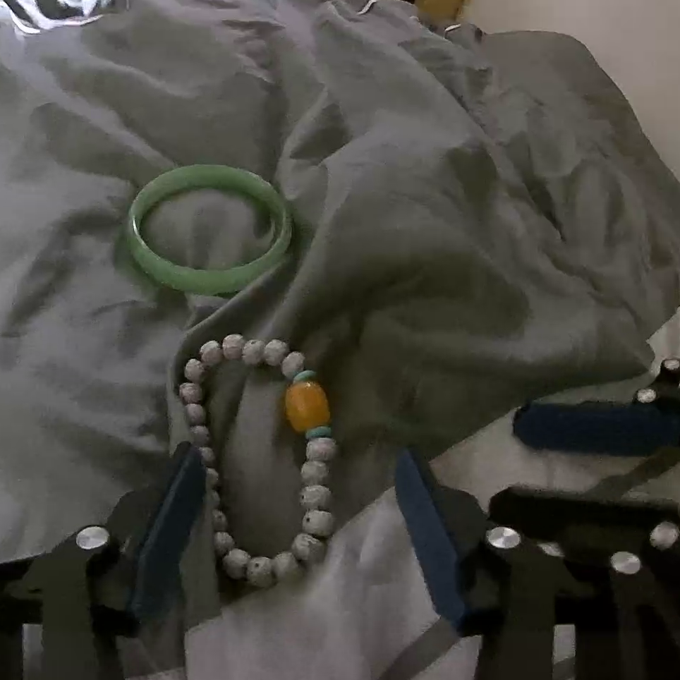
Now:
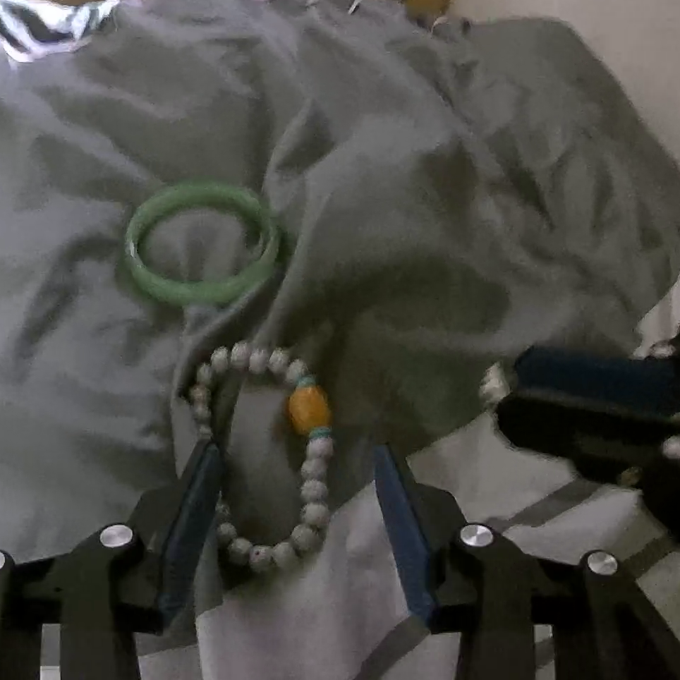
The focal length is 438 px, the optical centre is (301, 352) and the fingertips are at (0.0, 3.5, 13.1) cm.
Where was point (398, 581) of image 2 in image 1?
[422, 588]
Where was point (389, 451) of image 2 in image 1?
[412, 454]
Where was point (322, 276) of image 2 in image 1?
[339, 270]
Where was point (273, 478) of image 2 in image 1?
[275, 483]
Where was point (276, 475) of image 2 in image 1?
[279, 480]
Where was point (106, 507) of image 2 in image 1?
[96, 508]
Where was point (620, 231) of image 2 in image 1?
[631, 247]
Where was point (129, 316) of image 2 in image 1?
[127, 299]
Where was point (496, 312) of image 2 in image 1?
[517, 319]
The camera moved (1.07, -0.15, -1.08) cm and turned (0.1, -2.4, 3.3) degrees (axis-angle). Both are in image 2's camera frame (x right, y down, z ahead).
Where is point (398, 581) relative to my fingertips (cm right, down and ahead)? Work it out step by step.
Same point in image 1: (422, 588)
Lens distortion: too large to triangulate
Depth ~ 12.2 cm
Right of the camera ~ 3.0 cm
Down from the camera ~ 7.2 cm
Offset = (right, down, depth) - fingertips = (3.0, 7.2, 12.2) - (0.0, 3.5, 13.1) = (3.0, 3.7, -0.9) cm
Would the fingertips close on that exact spot? no
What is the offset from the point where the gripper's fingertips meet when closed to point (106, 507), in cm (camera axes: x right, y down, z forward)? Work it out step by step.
Same point in image 1: (96, 508)
Lens distortion: too large to triangulate
Depth ~ 11.7 cm
Right of the camera ~ -5.9 cm
Down from the camera ~ 4.7 cm
Offset = (right, down, depth) - fingertips = (-5.9, 4.7, 11.7) - (0.0, 3.5, 13.1) = (-5.9, 1.2, -1.4) cm
Would the fingertips close on that exact spot? no
